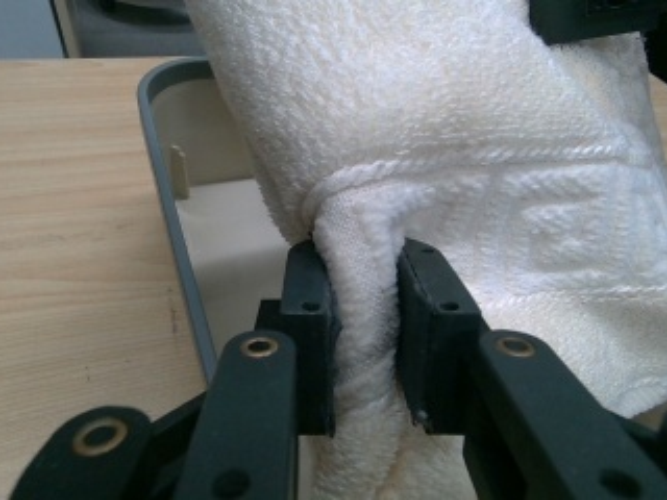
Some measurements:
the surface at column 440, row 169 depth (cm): 10.6
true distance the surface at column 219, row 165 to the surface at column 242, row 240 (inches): 2.2
